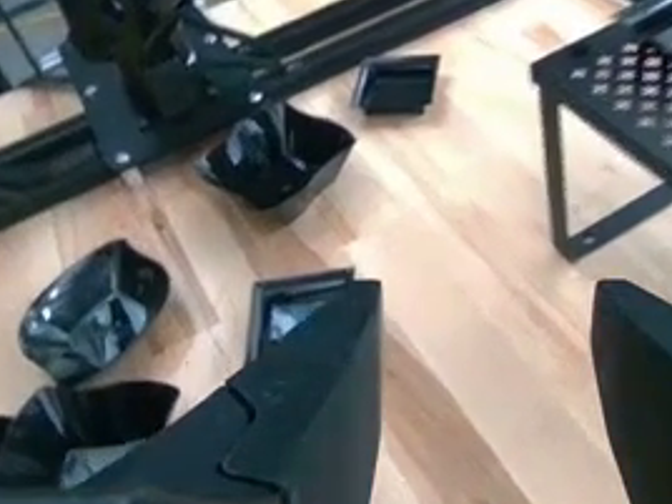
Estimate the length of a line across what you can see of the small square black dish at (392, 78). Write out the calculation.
Real size: about 6.1 cm
Edge pixels: (357, 85), (435, 85)
Size in pixels = 435 - 357 = 78 px
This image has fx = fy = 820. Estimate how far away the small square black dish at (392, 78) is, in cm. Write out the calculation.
Distance = focal length * real size / size in pixels = 820 * 6.1 / 78 = 64.1 cm
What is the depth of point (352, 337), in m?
0.085
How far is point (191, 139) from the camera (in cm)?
61.4
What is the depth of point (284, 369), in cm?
7.7
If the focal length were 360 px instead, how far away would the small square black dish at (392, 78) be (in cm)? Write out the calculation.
Distance = focal length * real size / size in pixels = 360 * 6.1 / 78 = 28.2 cm
